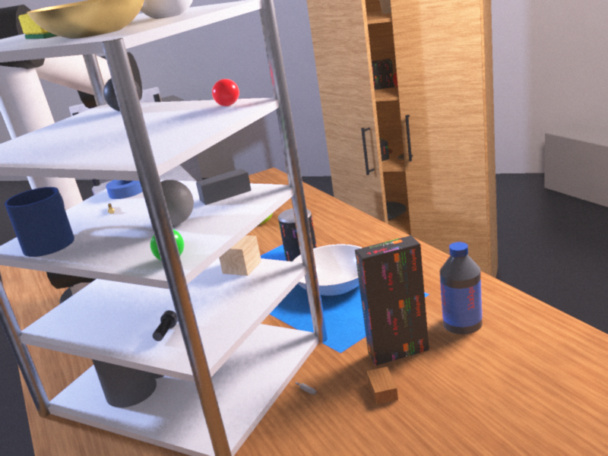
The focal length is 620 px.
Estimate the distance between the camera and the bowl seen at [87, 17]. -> Approximately 67.6 cm
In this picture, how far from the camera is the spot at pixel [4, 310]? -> Approximately 94.2 cm
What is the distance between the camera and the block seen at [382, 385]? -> Approximately 93.4 cm
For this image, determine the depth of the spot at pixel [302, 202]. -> Approximately 98.9 cm
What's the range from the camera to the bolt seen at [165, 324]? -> Approximately 89.8 cm
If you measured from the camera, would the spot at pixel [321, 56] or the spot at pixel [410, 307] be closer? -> The spot at pixel [410, 307]
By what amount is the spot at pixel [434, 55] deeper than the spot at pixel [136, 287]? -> Approximately 102.9 cm
